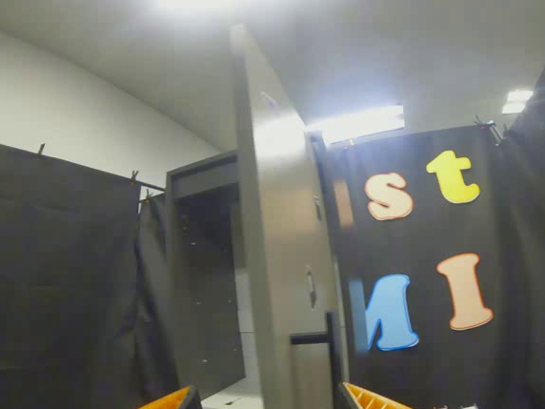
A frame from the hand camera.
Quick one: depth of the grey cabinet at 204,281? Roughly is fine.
Roughly 0.7 m.
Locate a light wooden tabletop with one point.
No light wooden tabletop visible.
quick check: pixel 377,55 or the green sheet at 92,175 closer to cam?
Not in this picture.
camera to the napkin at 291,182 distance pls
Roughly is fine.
No napkin in view.
